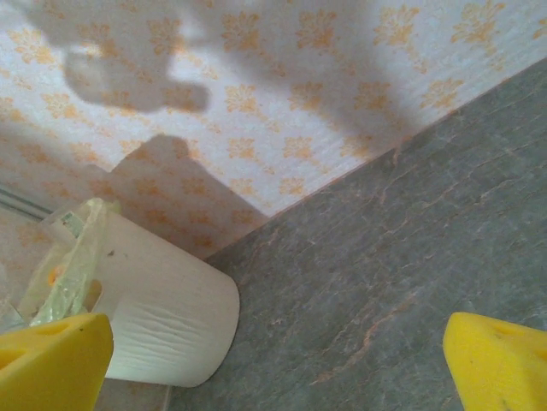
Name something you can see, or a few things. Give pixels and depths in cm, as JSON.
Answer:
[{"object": "bin", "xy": [162, 317], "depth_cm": 50.4}, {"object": "patterned wall", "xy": [256, 103], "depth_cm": 49.2}]

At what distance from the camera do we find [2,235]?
2.097 feet

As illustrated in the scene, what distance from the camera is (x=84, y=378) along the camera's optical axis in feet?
0.266

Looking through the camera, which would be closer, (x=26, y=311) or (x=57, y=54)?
(x=57, y=54)

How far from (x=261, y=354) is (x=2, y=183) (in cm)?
60.0

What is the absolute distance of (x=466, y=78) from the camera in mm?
444

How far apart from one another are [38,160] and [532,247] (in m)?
0.752

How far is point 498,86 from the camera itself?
44.4 centimetres

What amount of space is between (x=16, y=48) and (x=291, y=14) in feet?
1.213

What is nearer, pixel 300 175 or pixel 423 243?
pixel 423 243

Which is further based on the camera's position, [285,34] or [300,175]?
[300,175]

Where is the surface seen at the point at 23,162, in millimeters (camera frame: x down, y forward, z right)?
(-75, 611, -468)

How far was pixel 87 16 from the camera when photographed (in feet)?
1.341

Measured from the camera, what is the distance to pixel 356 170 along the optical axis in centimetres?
56.6

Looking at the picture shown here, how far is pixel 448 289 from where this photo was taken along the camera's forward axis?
36.5 centimetres

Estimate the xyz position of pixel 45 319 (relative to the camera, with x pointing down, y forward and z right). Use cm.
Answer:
(14.3, 40.5, -28.3)

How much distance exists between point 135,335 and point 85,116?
0.346 meters

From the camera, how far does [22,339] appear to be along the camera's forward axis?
7.3cm
